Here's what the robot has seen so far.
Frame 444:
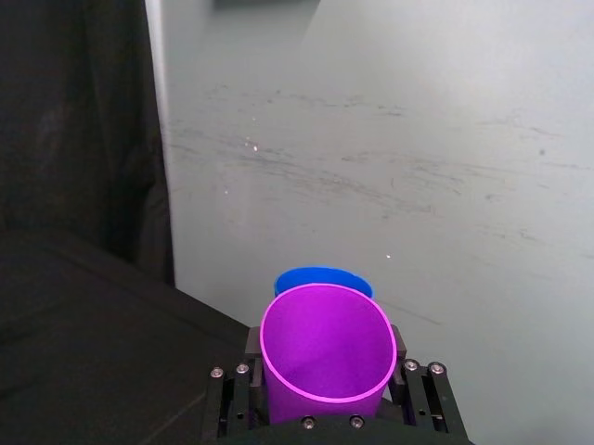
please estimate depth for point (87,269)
591 mm
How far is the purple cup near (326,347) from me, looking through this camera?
173 mm
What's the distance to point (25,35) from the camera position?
662 mm
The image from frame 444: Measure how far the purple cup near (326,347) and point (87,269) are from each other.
549 mm
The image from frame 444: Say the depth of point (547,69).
450 mm
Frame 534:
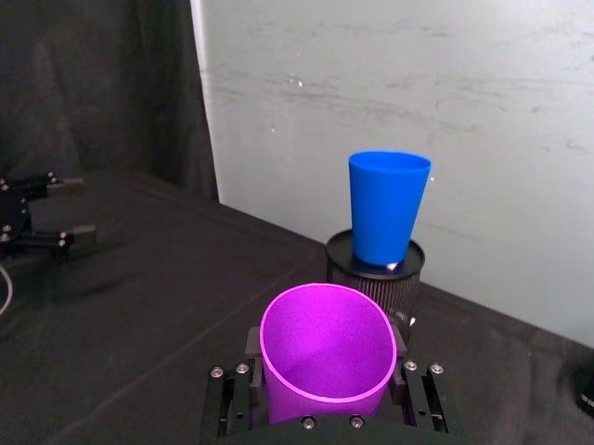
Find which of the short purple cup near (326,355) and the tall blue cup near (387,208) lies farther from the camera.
The tall blue cup
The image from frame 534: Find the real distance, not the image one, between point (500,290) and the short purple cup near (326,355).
606 mm
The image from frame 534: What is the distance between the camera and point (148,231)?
552 mm
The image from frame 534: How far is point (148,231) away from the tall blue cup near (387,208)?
406 mm
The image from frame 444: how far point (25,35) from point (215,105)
358 mm
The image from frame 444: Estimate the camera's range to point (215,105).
811 mm
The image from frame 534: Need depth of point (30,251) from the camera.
328 mm
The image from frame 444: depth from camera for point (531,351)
536 mm
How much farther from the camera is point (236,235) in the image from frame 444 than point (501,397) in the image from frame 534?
572 mm
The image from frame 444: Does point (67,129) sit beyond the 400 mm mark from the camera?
Yes
